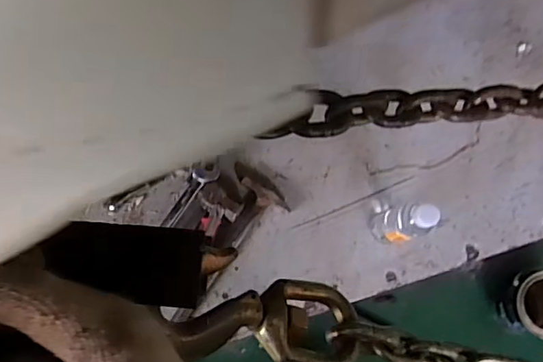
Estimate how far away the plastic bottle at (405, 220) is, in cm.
80.8
